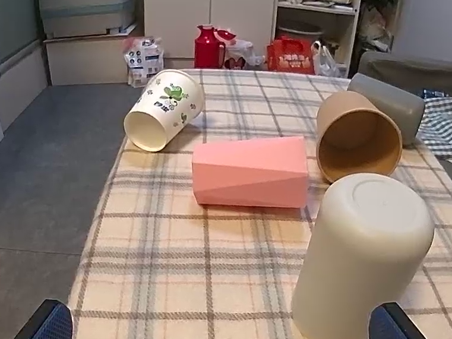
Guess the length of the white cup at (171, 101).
about 0.102 m
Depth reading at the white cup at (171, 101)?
about 0.385 m
